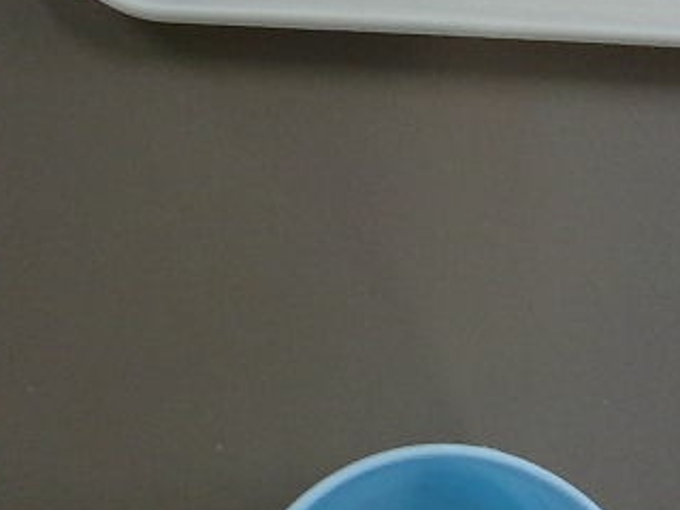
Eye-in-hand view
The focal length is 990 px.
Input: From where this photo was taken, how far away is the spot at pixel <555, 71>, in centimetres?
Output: Maybe 26.2 cm.
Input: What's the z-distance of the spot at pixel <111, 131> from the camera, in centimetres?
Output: 26.0 cm.
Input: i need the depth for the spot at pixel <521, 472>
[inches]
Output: Depth: 6.8 in.
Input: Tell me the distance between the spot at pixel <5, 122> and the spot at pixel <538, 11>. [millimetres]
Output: Estimated: 145 mm.
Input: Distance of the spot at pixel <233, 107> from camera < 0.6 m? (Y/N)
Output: Y
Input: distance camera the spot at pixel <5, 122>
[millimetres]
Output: It's 261 mm away.
